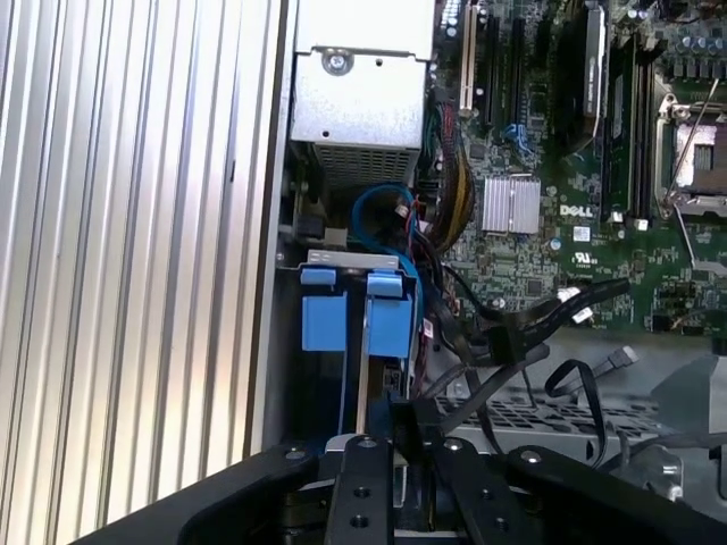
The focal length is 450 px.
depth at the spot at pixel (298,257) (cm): 24.7
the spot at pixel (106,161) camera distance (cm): 38.2
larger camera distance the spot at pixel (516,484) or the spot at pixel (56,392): spot at pixel (56,392)
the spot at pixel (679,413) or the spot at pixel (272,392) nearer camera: spot at pixel (272,392)
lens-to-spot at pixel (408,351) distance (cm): 21.8
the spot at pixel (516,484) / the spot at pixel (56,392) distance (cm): 40.2
